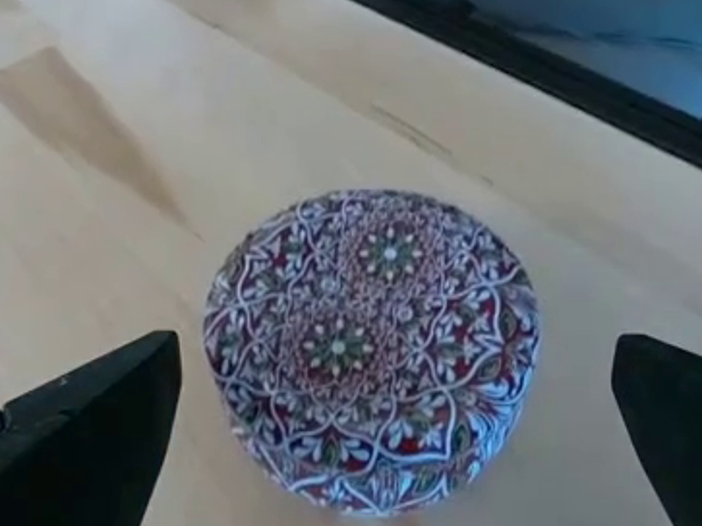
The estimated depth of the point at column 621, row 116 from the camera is 23.2 cm.
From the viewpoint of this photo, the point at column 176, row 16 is 28.7 cm away.
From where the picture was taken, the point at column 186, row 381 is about 16.6 cm away.
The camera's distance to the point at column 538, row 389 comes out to 16.4 cm.
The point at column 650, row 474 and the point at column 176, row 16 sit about 27.1 cm from each other.
